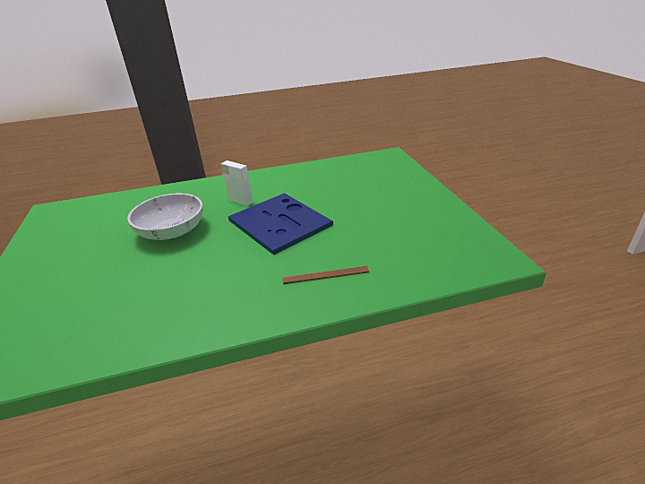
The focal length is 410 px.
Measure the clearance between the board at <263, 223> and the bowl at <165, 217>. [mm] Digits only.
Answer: 45
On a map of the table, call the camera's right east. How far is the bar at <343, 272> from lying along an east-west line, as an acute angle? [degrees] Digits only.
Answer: 9
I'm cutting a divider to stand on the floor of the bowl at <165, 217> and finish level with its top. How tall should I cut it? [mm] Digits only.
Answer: 36
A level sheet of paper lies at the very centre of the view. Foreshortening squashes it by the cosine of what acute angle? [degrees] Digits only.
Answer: 55
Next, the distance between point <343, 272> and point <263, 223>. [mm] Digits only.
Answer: 195
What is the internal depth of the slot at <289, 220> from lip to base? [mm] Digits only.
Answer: 4
